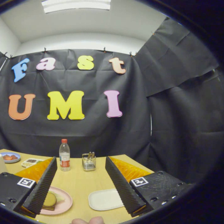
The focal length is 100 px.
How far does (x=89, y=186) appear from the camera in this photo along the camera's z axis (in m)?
0.303

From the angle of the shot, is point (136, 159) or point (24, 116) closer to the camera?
point (24, 116)

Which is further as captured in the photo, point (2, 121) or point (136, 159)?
point (136, 159)

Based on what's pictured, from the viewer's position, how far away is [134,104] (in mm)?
1062

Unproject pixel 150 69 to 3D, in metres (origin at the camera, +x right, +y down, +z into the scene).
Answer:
(0.483, -0.556, 1.005)

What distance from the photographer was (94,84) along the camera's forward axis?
3.279 ft

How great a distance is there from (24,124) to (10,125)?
174mm

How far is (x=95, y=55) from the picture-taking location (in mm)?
1060

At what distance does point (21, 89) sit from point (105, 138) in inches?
41.00

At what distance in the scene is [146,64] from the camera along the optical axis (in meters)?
1.032

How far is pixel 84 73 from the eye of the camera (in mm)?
978

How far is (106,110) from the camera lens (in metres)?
0.976

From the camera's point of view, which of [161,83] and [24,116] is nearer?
[24,116]

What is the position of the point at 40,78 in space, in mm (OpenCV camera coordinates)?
(-717, -427, 790)

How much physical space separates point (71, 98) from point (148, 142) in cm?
96.1

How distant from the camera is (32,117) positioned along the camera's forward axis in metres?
0.697

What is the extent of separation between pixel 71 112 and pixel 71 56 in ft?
2.603
